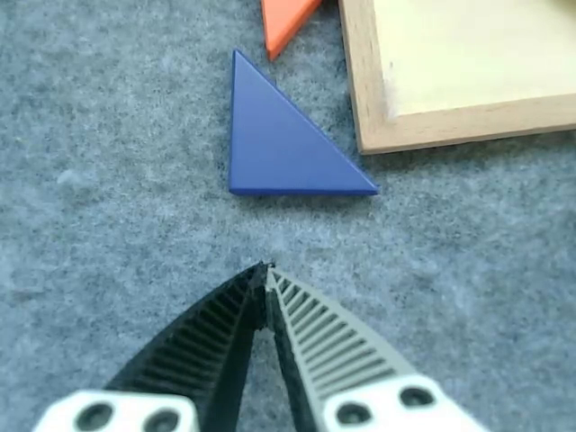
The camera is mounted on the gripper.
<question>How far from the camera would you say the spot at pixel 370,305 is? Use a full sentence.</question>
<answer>The spot at pixel 370,305 is at a depth of 13.1 cm.</answer>
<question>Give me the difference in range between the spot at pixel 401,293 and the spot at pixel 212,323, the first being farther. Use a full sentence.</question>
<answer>In this image, the spot at pixel 401,293 is behind the spot at pixel 212,323 by roughly 3.0 cm.</answer>
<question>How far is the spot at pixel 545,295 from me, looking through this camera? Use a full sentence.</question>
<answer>Along the camera's viewing axis, the spot at pixel 545,295 is 13.0 cm out.</answer>
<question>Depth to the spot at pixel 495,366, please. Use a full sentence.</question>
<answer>The z-distance from the camera to the spot at pixel 495,366 is 12.8 cm.</answer>
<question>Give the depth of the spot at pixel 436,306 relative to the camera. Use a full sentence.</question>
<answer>The photo places the spot at pixel 436,306 at a depth of 13.0 cm.</answer>
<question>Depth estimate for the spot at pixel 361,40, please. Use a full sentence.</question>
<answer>The spot at pixel 361,40 has a depth from the camera of 13.0 cm.</answer>
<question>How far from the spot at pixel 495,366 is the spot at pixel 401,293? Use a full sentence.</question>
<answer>The segment joining the spot at pixel 401,293 and the spot at pixel 495,366 has a length of 3.6 cm.</answer>
